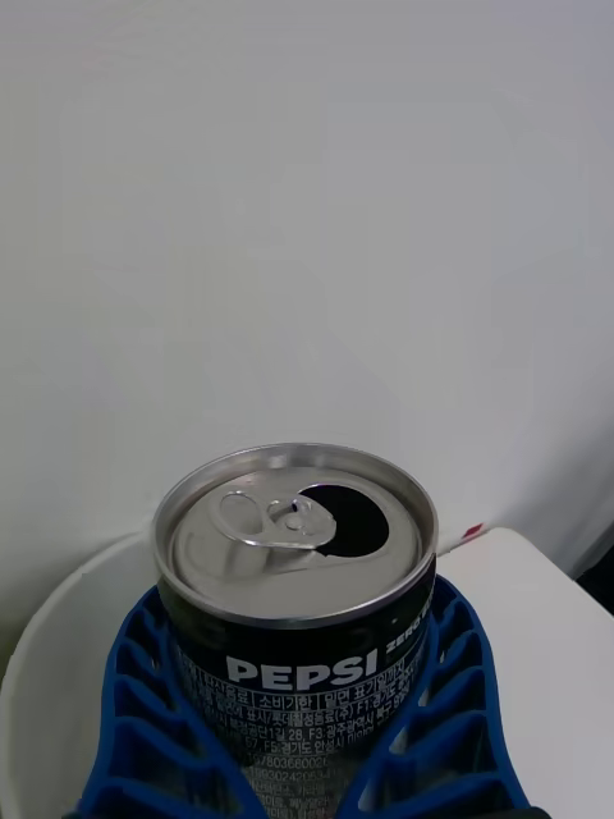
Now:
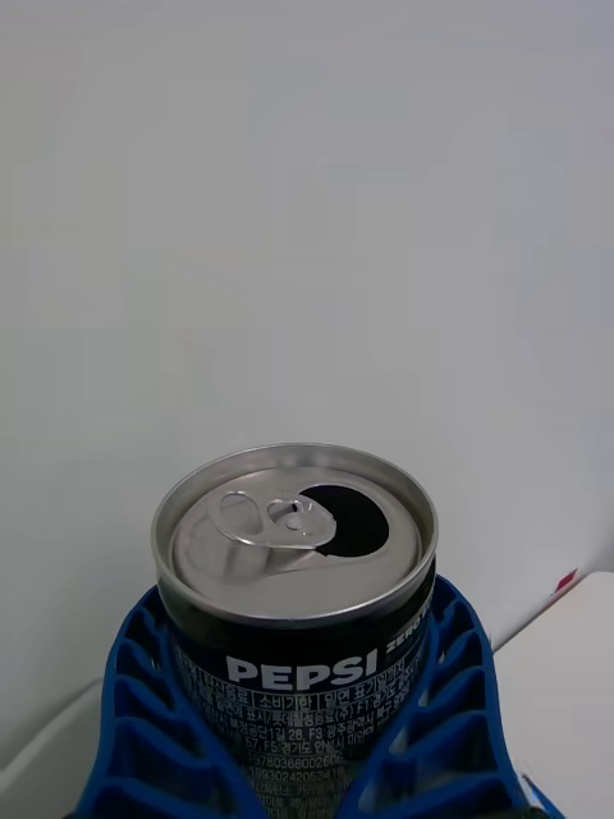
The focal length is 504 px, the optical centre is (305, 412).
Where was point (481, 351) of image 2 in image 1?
[435, 345]
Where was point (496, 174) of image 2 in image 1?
[472, 218]
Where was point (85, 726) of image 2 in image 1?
[115, 562]
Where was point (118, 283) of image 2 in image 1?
[195, 273]
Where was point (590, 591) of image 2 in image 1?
[490, 542]
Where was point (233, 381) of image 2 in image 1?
[254, 346]
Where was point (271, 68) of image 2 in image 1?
[323, 138]
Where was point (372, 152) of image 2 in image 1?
[382, 198]
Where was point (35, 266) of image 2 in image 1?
[146, 258]
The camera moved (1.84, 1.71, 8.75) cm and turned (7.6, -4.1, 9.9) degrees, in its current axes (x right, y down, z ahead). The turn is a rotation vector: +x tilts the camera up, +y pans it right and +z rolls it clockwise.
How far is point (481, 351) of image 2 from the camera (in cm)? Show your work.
Match in image 1: (435, 345)
Lens distortion: small
With the camera's turn undone = (435, 345) rotated by (-7.6, 4.1, -9.9) degrees = (464, 387)
Shift in y = 387 - 351 = 36 px
Pixels from centre = 387 - 412 = -25 px
Depth = (focal length · move down - pixels from centre · move ahead) / shift = (504 · 1.71 - (-25) · 8.75) / 36 = (861.84 - (-218.75)) / 36 = 1080.59 / 36 = 30.0 cm
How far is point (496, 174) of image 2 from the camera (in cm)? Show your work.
Match in image 1: (472, 218)
Lens distortion: small
With the camera's turn undone = (472, 218) rotated by (-7.6, 4.1, -9.9) degrees = (475, 260)
Shift in y = 260 - 174 = 86 px
Pixels from centre = 260 - 412 = -152 px
Depth = (focal length · move down - pixels from centre · move ahead) / shift = (504 · 1.71 - (-152) · 8.75) / 86 = (861.84 - (-1330)) / 86 = 2191.84 / 86 = 25.5 cm
